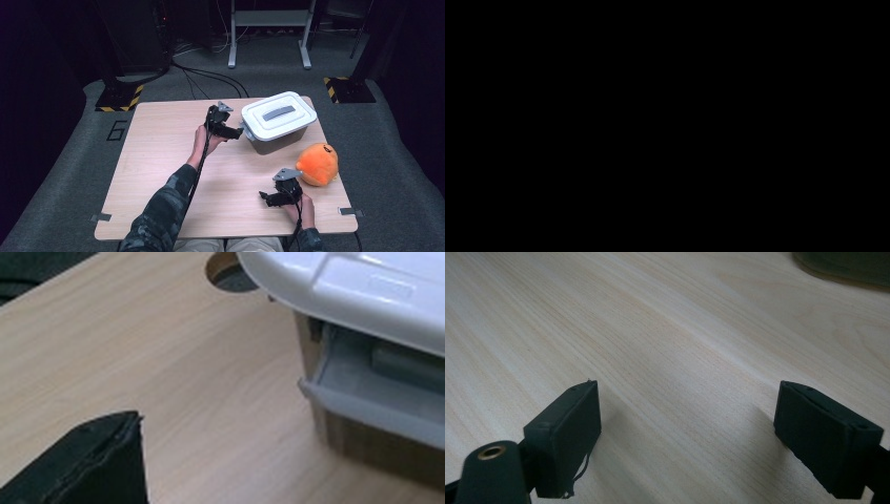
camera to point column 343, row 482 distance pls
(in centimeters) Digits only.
23.7

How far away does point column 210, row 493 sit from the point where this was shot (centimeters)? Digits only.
24.6

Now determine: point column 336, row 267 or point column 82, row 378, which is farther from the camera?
point column 82, row 378

